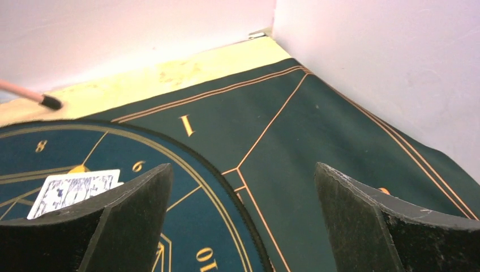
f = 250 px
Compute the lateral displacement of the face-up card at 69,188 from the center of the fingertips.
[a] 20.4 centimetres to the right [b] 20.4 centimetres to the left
b
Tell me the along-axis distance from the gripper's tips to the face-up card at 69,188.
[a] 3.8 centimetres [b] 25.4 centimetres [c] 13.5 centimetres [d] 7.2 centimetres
d
